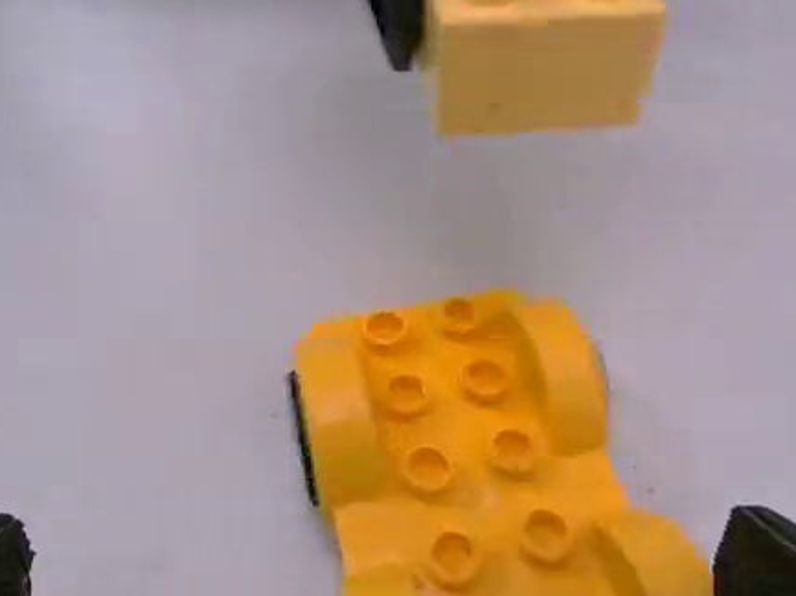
| jaw tips to the yellow block at x=545, y=26 forward along the tool axis | 34 millimetres |
| pre-approach gripper alignment for the yellow block at x=545, y=26 | 23 millimetres right, 62 millimetres up |
